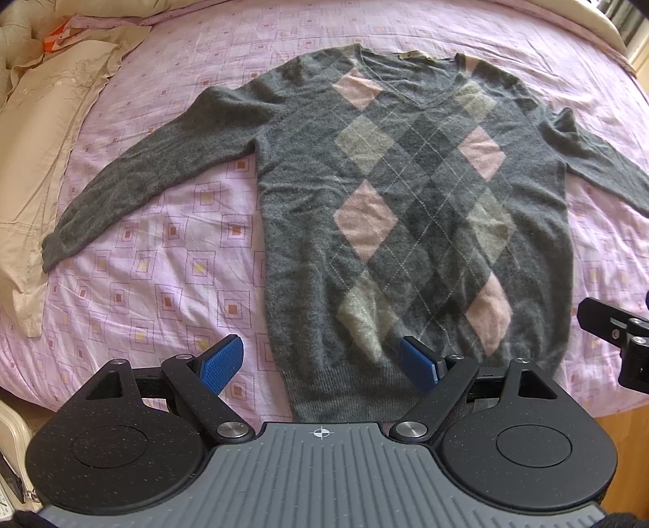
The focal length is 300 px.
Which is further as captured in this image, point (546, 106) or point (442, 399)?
point (546, 106)

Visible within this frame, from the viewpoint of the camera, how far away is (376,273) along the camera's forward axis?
29.5 cm

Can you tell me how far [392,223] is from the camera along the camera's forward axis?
0.304 metres

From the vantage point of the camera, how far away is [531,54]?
0.368 metres

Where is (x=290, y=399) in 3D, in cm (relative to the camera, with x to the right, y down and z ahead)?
(-3.1, 12.4, 27.7)

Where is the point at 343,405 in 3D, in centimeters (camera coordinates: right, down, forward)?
(2.1, 12.9, 27.3)

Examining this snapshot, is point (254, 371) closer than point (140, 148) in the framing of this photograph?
Yes

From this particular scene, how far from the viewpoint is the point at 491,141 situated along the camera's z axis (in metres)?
0.322

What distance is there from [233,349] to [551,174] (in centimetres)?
42.0

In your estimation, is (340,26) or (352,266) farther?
(340,26)

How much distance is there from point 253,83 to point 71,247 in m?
0.359

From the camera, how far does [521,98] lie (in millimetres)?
330

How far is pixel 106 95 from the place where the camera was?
1.386 ft

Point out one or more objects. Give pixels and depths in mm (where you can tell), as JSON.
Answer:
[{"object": "beige shirt", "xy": [53, 121]}, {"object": "grey argyle sweater", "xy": [405, 202], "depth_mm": 307}, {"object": "pink patterned bedsheet", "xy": [170, 252], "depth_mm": 321}]

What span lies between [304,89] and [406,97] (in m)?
0.137

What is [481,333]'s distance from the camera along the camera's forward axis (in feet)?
0.893

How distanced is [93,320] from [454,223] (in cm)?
45.3

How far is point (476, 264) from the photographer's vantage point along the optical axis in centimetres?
28.3
